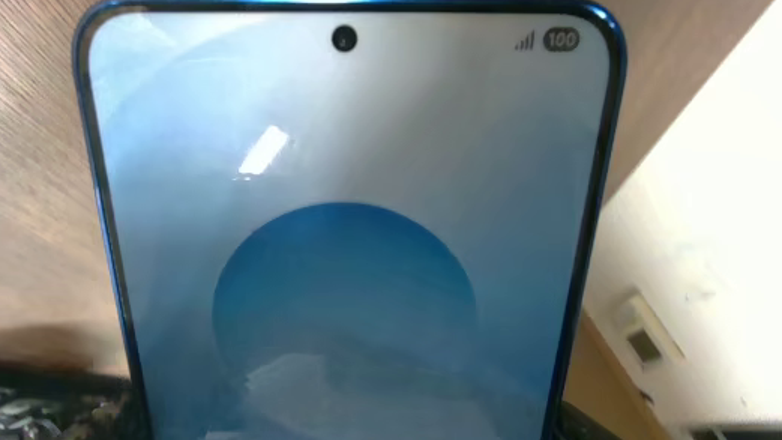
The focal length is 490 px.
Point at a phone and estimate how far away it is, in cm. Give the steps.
Position in the image: (350, 143)
Opposite edges: (110, 258), (587, 258)
Apparent span = 587 − 110 = 477 px
Real span ≈ 7.6 cm
Depth = focal length × real span ÷ apparent span = 490 × 7.6 ÷ 477 = 7.8 cm
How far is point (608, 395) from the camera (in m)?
0.96
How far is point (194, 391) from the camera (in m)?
0.09
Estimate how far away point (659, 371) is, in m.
0.85
